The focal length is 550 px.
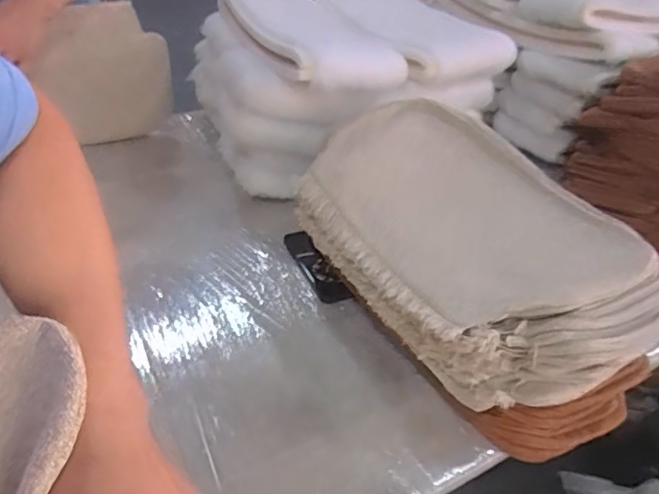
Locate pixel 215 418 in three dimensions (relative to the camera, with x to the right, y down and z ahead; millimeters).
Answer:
(-129, 194, 620)

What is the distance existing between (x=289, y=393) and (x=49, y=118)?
1.319 feet

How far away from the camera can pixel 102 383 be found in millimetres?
330

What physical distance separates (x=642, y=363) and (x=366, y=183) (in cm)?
39.5

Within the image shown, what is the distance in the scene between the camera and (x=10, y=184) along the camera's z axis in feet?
1.175

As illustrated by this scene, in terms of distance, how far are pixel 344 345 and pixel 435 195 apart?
23.5cm

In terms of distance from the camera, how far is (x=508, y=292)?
57.5 cm

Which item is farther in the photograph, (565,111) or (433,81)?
(565,111)

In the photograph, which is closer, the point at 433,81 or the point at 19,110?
the point at 19,110

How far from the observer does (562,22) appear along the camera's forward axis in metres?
1.030

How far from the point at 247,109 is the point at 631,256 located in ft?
2.015

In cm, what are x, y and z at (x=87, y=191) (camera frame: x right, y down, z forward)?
(-17.1, -3.9, 38.5)

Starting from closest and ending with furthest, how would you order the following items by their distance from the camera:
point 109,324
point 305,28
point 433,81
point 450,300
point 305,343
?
1. point 109,324
2. point 450,300
3. point 305,343
4. point 433,81
5. point 305,28

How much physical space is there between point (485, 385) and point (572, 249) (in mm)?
199

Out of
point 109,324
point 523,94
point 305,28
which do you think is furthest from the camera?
point 523,94

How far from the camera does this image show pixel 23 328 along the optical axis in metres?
0.320

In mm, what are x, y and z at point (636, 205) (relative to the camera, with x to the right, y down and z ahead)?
(502, -69, 895)

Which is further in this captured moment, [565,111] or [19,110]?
[565,111]

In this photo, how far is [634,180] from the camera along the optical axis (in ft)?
2.940

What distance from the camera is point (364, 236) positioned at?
2.203ft

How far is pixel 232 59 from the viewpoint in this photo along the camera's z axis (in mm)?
1009

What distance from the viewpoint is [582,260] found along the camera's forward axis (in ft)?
2.011

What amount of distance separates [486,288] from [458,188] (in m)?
0.204
